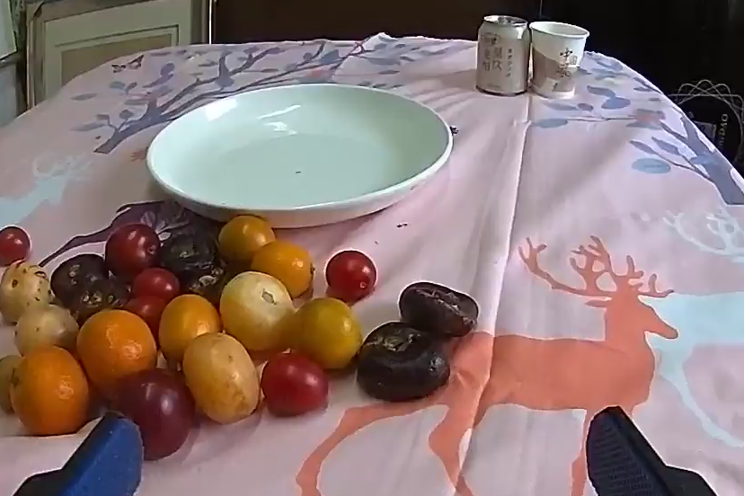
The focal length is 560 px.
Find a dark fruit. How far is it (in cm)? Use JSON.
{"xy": [401, 362], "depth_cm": 26.1}
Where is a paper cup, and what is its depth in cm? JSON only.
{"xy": [555, 42], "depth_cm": 58.2}
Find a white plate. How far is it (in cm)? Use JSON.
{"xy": [296, 155], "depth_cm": 48.5}
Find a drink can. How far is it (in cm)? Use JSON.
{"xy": [500, 34], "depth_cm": 59.9}
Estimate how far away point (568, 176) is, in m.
0.44
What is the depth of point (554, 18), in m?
1.21
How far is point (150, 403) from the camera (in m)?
0.23
